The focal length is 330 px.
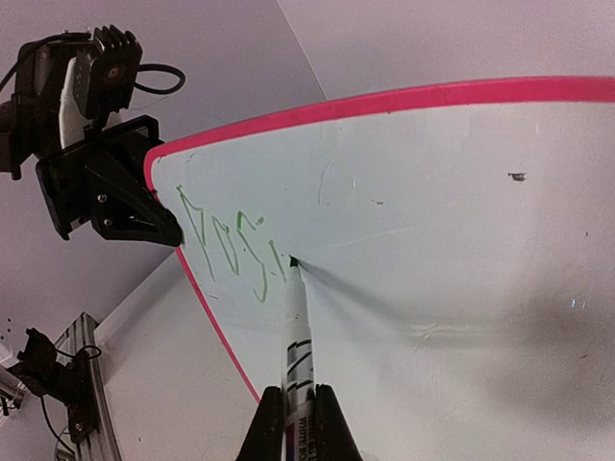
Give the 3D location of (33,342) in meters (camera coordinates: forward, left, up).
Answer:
(0.386, 0.421, -0.176)

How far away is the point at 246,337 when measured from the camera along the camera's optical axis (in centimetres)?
21.1

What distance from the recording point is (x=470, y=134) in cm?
7.4

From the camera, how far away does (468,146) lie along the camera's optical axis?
0.08 meters

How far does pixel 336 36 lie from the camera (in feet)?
2.00

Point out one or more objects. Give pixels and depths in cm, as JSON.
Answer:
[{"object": "white marker", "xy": [296, 336], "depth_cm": 10.9}]

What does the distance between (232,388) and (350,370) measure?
0.27 metres

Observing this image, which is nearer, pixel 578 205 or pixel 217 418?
pixel 578 205

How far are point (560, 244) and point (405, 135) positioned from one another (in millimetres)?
54

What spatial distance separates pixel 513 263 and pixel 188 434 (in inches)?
16.08

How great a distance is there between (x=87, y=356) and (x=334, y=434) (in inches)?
25.02

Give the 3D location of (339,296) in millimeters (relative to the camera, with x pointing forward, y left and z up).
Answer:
(136, -17, -27)

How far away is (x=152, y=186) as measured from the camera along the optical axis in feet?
0.61

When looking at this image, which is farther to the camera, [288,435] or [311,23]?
[311,23]

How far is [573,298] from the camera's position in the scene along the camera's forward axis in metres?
0.08

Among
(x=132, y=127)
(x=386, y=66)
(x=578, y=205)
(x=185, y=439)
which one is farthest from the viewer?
(x=386, y=66)

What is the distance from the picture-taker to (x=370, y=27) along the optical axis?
1.730 feet

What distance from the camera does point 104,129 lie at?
0.681 feet
